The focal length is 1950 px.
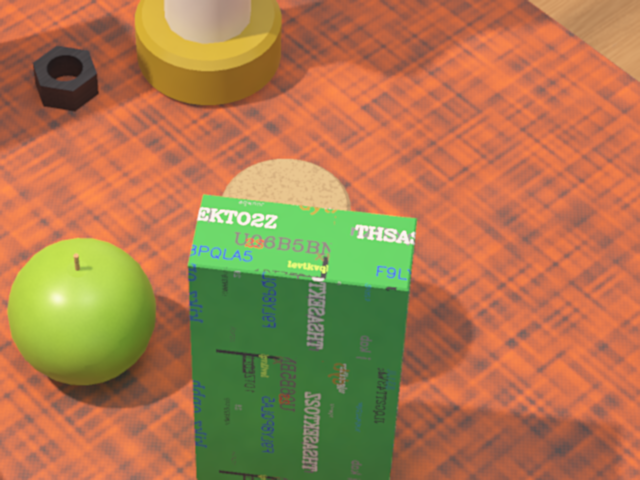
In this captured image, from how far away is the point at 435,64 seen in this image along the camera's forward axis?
111.2cm

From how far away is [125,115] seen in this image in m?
1.080

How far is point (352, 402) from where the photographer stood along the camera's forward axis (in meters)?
0.864

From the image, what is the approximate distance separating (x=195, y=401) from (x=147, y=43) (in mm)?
267

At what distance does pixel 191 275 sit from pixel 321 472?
150mm

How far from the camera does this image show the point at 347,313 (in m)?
0.815

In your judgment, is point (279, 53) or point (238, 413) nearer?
point (238, 413)

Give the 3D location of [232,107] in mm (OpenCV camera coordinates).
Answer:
(-49, -74, 1087)

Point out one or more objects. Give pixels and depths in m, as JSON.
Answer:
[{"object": "box", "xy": [297, 339], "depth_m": 0.834}]

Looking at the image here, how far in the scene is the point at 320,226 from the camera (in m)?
0.818

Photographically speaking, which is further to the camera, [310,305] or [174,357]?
[174,357]

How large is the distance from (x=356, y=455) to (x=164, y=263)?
0.176 m

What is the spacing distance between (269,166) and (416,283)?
13.2cm

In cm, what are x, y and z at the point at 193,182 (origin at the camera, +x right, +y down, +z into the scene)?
(-6.8, -3.1, 105.0)

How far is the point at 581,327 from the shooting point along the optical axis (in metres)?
0.995

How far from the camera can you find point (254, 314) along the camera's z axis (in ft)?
2.703

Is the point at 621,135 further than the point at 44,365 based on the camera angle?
Yes

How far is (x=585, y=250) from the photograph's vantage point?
1.028 meters
